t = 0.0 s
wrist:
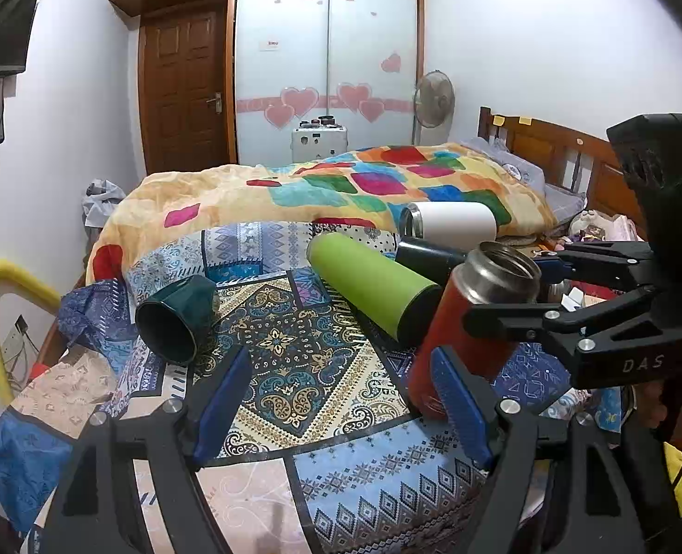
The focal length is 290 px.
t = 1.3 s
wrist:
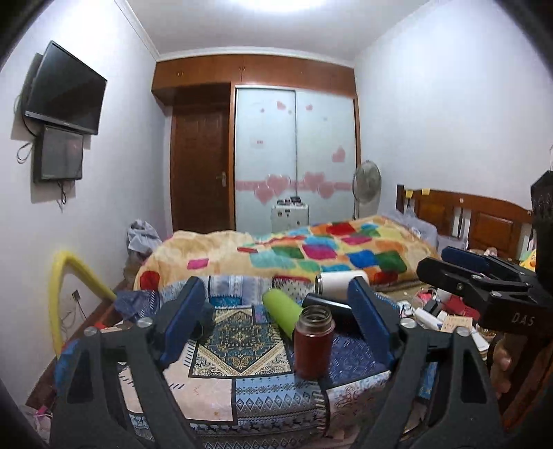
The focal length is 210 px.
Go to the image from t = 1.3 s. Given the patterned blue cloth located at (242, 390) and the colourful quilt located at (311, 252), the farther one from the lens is the colourful quilt.
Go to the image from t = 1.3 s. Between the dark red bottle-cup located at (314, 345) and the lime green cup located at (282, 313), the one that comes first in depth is the dark red bottle-cup.
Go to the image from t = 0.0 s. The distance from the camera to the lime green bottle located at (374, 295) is 0.26 m.
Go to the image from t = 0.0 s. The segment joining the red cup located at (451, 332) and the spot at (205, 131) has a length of 2.74 m.
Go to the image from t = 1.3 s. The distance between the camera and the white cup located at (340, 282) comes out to 0.50 m.
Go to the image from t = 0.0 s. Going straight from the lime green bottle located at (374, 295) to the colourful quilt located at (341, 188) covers 0.55 m.
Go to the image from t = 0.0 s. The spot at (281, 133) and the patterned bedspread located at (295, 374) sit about 2.05 m from each other.
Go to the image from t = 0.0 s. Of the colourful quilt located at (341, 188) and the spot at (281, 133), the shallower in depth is the colourful quilt located at (341, 188).
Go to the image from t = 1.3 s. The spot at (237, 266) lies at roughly 0.77 m from the camera.
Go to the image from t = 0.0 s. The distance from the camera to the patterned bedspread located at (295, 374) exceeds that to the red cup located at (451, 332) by 0.09 m.
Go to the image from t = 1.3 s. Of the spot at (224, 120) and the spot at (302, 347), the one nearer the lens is the spot at (302, 347).
